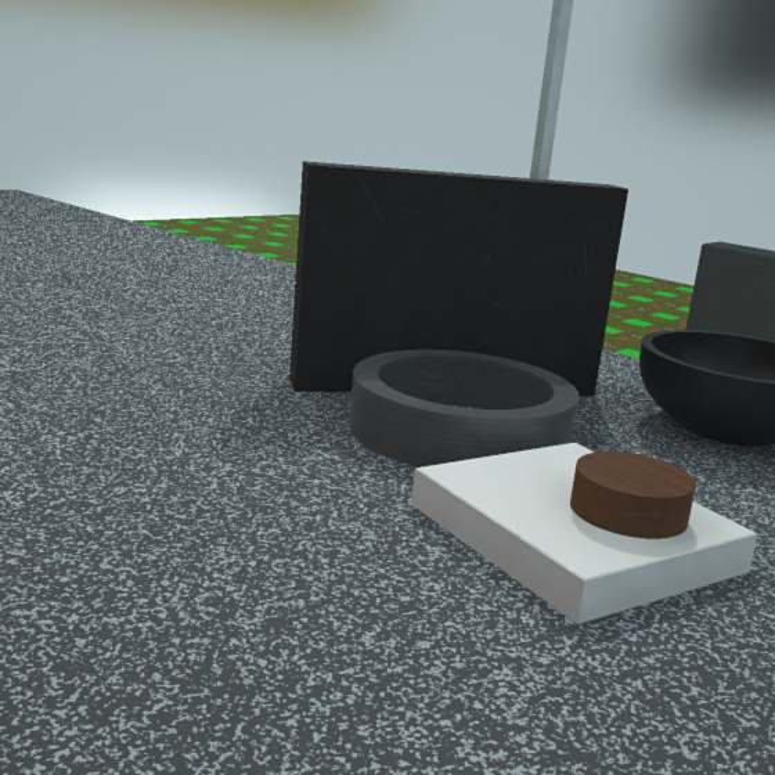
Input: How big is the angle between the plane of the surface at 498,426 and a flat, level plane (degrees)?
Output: 90 deg
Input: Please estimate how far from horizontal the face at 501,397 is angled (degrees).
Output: 90 deg
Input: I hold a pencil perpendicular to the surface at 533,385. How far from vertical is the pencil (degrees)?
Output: 90 deg
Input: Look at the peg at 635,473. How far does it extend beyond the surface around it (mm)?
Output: 14 millimetres
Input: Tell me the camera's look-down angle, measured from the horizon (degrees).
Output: 17 deg
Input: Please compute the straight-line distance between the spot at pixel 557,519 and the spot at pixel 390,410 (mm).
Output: 94 millimetres
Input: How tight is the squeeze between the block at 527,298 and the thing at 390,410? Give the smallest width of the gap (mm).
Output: 6 millimetres
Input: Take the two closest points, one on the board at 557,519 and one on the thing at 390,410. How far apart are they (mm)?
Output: 7 millimetres
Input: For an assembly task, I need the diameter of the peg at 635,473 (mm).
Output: 38 millimetres
